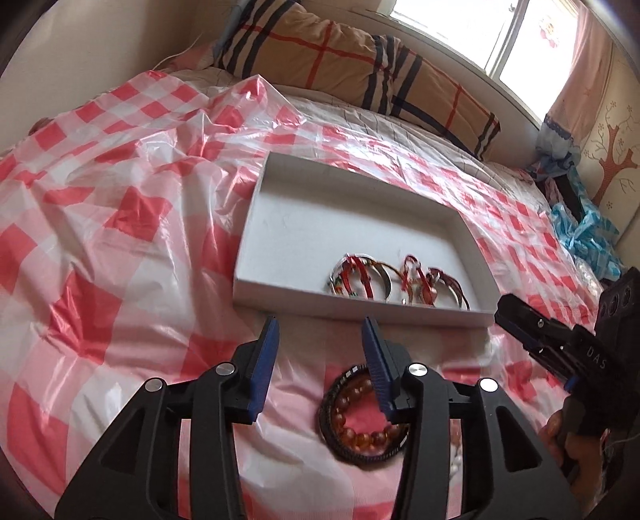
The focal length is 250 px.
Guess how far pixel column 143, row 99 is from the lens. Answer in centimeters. Estimated at 34.8 centimeters.
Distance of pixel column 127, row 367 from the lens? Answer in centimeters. About 11.2 centimeters from the camera.
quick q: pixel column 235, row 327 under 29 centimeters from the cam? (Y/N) Y
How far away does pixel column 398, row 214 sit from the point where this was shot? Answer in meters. 0.321 meters from the camera.
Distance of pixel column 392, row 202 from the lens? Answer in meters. I'd estimate 0.318 meters.
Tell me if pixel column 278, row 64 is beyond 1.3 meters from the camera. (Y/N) N
